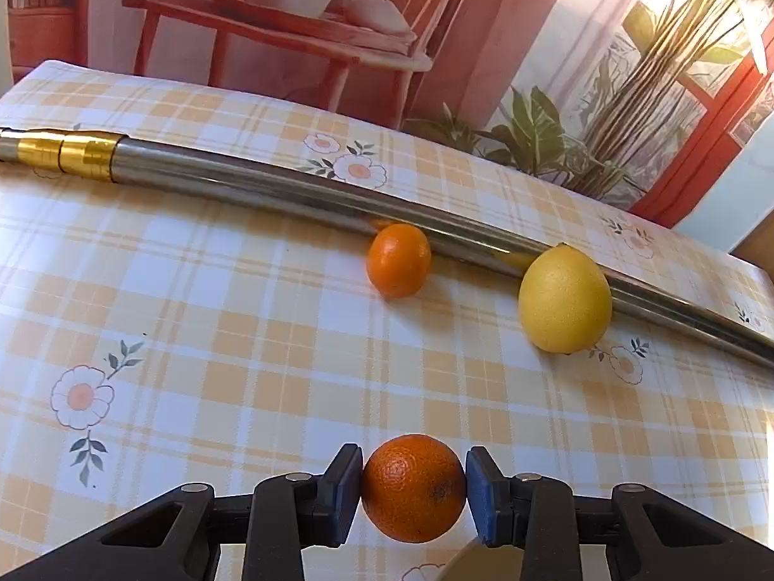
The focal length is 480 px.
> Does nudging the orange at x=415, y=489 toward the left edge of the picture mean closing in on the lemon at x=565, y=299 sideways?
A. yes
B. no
B
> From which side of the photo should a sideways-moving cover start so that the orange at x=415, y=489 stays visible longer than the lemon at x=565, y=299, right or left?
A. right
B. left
A
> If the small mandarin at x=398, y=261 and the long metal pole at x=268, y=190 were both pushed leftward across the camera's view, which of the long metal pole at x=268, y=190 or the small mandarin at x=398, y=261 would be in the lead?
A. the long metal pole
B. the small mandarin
A
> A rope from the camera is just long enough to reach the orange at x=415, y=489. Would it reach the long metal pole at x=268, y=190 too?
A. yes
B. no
B
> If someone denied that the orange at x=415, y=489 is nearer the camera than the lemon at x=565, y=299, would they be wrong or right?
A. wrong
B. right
A
